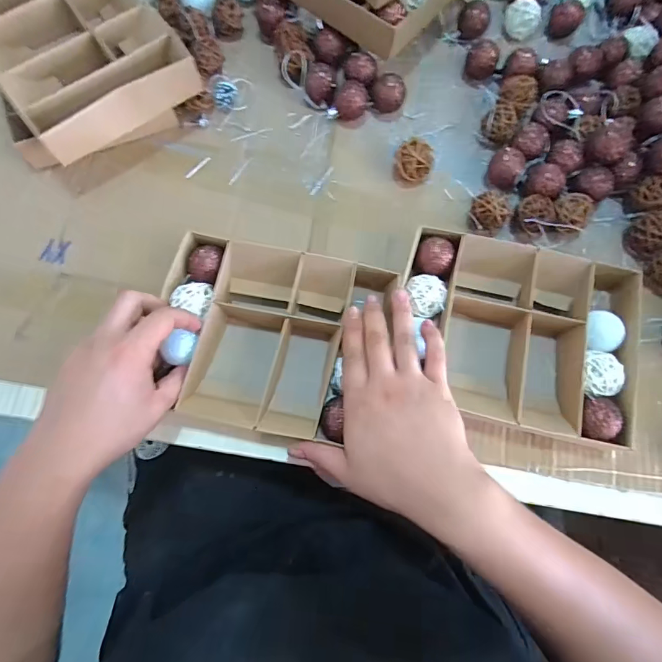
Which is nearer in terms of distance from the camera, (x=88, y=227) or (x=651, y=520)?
(x=651, y=520)

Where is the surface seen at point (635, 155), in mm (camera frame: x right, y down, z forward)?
(300, -173, 412)

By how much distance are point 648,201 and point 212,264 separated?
0.434 m

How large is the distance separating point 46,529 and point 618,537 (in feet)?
2.435

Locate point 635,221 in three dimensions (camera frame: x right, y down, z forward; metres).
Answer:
(0.314, -0.113, 0.431)

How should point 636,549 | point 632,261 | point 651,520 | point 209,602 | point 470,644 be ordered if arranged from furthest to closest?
point 636,549 → point 632,261 → point 651,520 → point 209,602 → point 470,644

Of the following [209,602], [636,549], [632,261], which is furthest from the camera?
[636,549]

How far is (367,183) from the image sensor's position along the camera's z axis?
453 mm

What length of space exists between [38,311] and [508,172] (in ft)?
1.619

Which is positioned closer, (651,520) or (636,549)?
(651,520)

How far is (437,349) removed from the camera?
0.341 m

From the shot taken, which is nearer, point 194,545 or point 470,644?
point 470,644

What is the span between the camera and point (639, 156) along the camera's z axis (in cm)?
42.3

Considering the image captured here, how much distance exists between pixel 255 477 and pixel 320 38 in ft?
1.661

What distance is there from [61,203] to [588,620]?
0.577 m

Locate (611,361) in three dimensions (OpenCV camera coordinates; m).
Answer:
(0.245, 0.027, 0.366)

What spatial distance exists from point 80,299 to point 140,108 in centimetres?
19.9

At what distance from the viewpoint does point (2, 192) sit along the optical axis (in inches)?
17.55

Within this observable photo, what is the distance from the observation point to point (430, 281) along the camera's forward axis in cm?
39.2

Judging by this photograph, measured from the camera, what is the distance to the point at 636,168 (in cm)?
42.7

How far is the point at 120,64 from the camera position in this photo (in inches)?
15.45

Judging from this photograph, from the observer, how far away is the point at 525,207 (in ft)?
1.369

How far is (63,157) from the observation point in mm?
398
